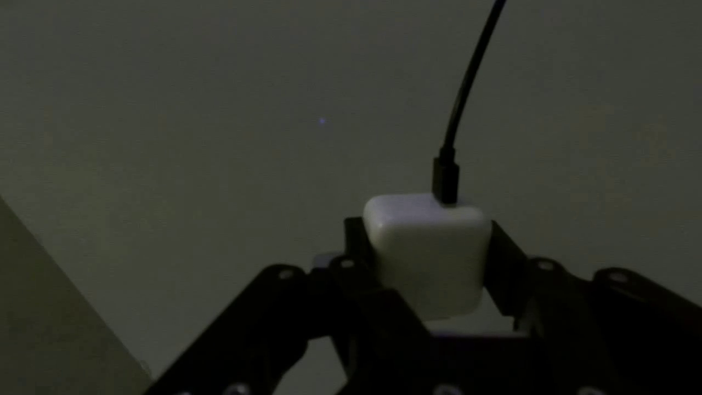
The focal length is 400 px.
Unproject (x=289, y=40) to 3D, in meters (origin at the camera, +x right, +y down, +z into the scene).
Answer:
(-0.034, -0.084, 0.213)

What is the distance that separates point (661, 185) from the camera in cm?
22.4

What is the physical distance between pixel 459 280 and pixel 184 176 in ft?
0.528

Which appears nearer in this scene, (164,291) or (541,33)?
(541,33)

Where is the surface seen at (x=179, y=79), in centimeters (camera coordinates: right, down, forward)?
(-9.4, -6.4, 21.7)

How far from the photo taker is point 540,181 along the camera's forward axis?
0.225m

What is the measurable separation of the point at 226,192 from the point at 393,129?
101mm

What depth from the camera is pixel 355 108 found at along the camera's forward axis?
0.718 ft

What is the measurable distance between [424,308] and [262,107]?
0.446ft

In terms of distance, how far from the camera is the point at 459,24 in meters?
0.210

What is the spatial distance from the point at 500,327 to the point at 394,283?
127mm

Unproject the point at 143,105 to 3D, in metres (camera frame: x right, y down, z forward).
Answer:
(-0.114, -0.051, 0.220)

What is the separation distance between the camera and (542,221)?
0.753ft

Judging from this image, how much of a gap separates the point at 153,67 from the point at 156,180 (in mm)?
62

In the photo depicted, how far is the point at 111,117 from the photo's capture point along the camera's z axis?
0.222 meters

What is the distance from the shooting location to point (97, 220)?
0.765 feet

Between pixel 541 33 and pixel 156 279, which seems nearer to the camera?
pixel 541 33

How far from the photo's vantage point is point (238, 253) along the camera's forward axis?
0.236m

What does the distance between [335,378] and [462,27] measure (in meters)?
0.215

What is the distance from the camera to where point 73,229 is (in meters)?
0.234

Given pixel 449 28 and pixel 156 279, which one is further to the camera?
pixel 156 279
